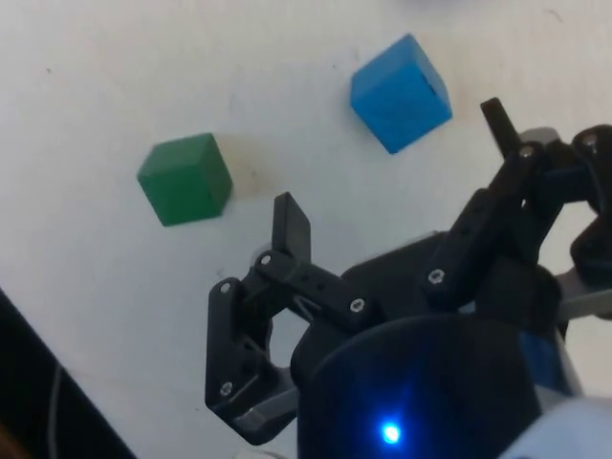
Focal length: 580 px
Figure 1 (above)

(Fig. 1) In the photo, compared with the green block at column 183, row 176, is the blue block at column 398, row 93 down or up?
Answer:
up
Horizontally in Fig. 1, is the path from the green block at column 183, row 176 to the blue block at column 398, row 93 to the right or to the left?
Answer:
right
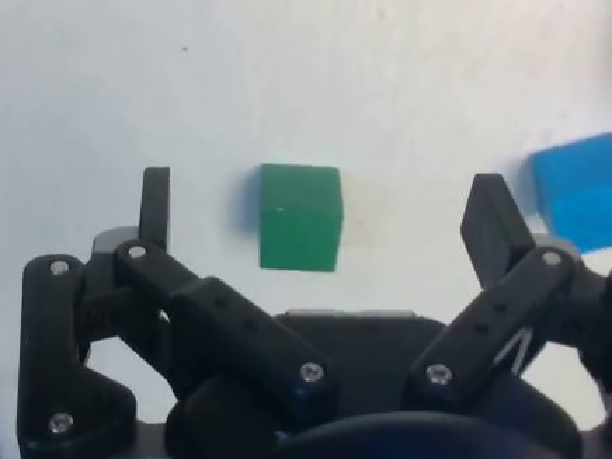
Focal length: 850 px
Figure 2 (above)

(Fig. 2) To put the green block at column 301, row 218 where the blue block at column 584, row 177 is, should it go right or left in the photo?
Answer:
right
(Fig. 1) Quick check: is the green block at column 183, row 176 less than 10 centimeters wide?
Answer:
Yep
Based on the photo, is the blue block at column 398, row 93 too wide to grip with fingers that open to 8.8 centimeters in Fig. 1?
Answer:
Nope
